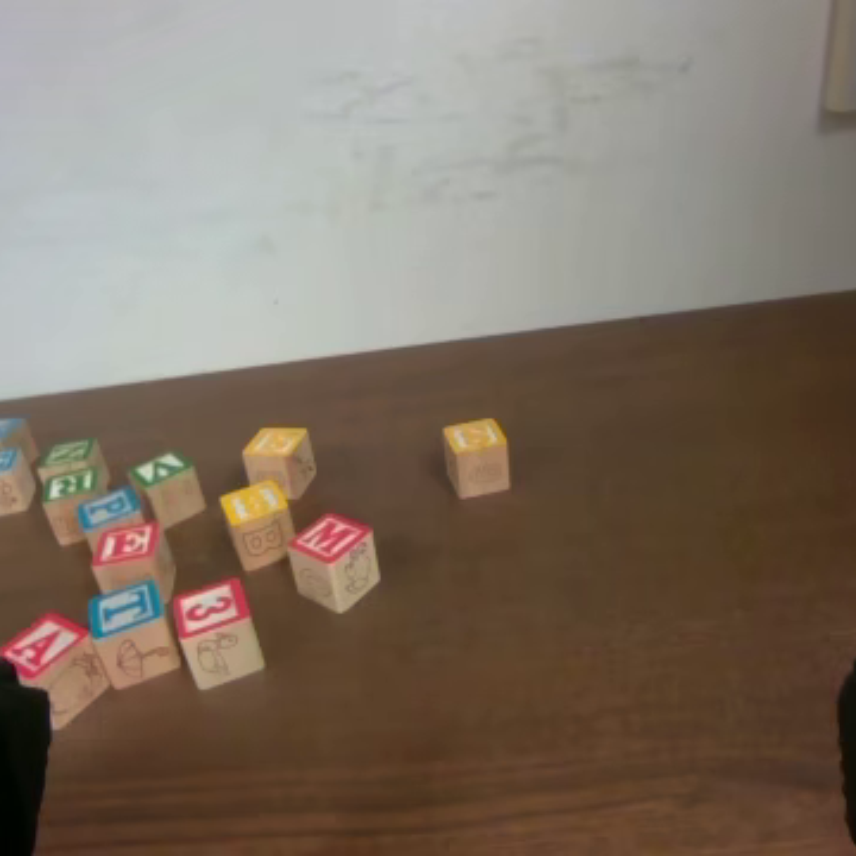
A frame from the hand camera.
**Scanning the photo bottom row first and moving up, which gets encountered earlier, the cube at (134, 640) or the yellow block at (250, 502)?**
the cube

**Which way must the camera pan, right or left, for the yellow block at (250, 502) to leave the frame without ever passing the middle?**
right

